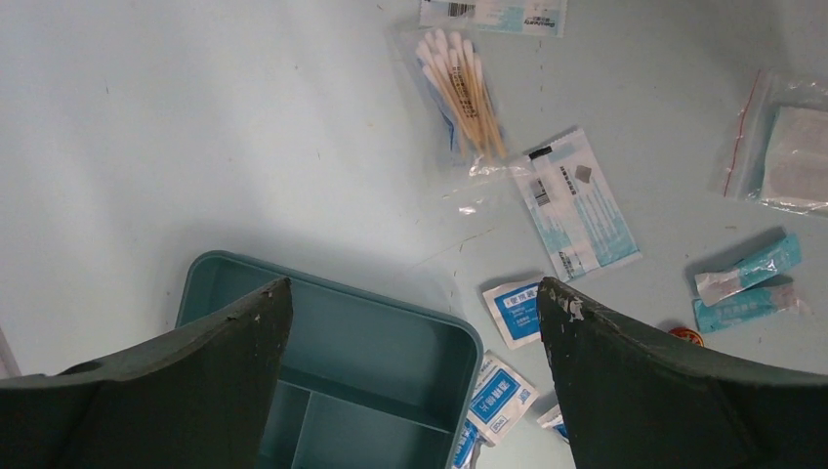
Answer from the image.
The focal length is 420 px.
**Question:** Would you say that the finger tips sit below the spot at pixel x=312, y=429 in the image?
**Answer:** no

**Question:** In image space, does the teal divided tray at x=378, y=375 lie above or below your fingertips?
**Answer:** below

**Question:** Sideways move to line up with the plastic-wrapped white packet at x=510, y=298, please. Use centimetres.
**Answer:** 7.0 right

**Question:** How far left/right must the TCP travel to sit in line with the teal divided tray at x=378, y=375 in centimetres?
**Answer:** 2.7 left

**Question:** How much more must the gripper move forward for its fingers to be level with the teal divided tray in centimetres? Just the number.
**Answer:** 4.1

